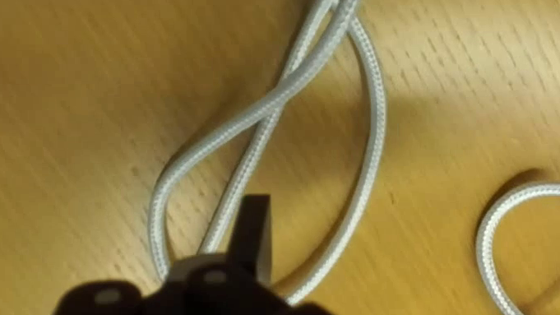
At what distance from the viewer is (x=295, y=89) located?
212mm

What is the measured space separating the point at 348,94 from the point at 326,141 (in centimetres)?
2.1

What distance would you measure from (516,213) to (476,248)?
0.023 meters

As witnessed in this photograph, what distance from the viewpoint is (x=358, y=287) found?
25.4 centimetres

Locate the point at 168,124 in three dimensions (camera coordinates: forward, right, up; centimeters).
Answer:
(22.9, -4.2, 1.3)

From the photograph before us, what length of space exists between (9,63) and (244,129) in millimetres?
86

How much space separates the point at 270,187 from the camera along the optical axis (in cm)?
23.9

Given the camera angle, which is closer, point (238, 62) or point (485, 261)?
point (238, 62)

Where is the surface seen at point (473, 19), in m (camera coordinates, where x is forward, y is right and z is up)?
(0.225, 0.074, 0.053)

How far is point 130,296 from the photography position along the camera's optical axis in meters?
0.112

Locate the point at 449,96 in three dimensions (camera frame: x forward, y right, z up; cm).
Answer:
(23.3, 6.7, 2.4)

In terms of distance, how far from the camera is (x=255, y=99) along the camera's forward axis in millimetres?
228

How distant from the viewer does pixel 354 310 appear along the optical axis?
25.7cm

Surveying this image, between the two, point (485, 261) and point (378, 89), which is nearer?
point (378, 89)

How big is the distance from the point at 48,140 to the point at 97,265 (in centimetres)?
5.2

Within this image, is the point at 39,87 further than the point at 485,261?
No

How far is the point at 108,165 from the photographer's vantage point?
232 millimetres

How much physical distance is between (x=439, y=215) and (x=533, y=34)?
0.081 metres

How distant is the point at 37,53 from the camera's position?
0.219 meters

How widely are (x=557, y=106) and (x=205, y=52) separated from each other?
142 mm

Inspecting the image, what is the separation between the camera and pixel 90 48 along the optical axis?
0.721ft
